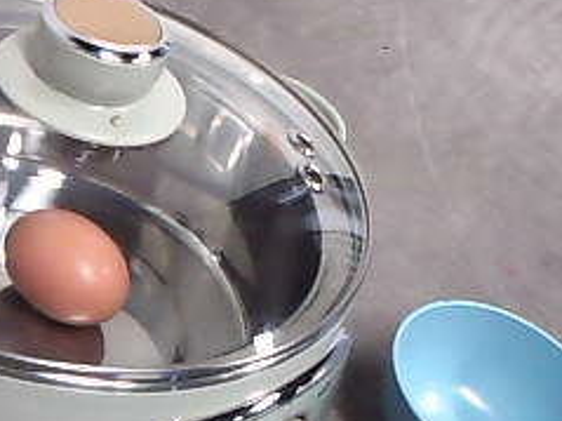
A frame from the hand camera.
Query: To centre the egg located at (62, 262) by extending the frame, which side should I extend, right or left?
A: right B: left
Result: B
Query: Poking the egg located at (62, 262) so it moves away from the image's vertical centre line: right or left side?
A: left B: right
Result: B
